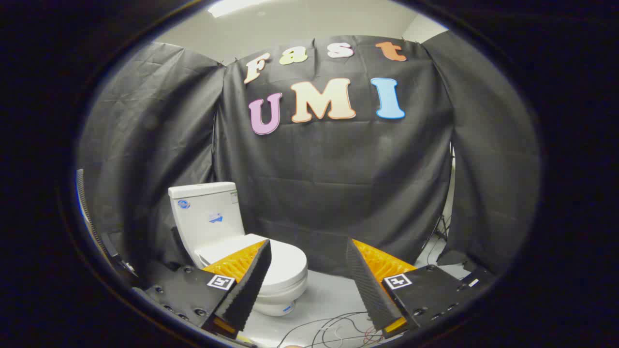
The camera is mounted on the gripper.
Measured from the camera, the closer of the pale floor at <329, 295> and the toilet lid at <285, 263> is the toilet lid.
Measured from the camera, the closer of the tank at <208, 217> and the thin stand leg at <441, 227> is the tank.
Measured from the camera, the closer of the spot at pixel <371, 110> and the spot at pixel <231, 127> is the spot at pixel <371, 110>.
Measured from the camera, the closer of the spot at pixel <189, 197> and the spot at pixel <281, 136> is the spot at pixel <189, 197>.
Measured from the camera, the closer of the spot at pixel <261, 219> and the spot at pixel <330, 115> is the spot at pixel <330, 115>.
The spot at pixel <342, 290> lies at roughly 690 millimeters from the camera.
The actual distance between the tank at <208, 217> and the thin stand leg at <441, 227> is close to 1294 millimeters.
